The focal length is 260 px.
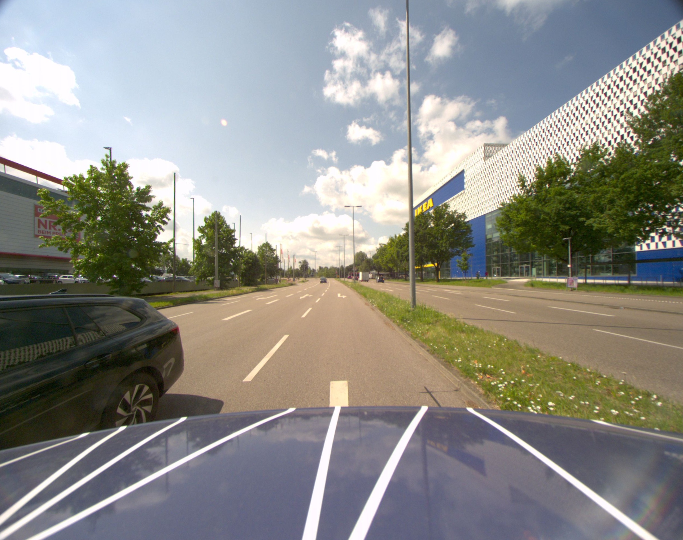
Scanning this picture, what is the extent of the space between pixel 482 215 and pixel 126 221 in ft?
222

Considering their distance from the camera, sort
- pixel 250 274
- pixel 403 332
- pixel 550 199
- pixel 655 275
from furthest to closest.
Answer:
pixel 250 274
pixel 655 275
pixel 550 199
pixel 403 332

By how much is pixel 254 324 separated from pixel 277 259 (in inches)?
2045

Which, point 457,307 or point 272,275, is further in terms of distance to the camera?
point 272,275

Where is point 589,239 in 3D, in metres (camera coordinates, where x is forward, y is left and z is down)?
(24.35, -23.05, -2.81)

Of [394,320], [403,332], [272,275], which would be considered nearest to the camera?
[403,332]

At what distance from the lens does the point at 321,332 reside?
7.60 metres

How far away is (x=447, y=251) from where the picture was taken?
51.4 metres

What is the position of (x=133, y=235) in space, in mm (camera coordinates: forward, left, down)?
(18574, 15180, -2471)

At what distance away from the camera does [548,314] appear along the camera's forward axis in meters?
10.9

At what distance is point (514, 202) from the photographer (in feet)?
101

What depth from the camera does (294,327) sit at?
851 cm

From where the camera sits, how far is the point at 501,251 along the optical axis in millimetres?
71607

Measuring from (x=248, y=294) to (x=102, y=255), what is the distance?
40.6 feet

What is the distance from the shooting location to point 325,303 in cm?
1584

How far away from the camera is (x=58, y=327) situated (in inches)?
80.6

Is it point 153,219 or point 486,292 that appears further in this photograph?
point 486,292

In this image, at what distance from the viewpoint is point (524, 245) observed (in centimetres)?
3057

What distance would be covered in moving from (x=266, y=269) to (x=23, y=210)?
61.2 metres

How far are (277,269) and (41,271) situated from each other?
59098 mm

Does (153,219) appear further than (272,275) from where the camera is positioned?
No

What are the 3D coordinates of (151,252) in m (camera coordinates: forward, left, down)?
(18.66, 13.95, -1.26)

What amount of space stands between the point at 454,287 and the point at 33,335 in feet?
122
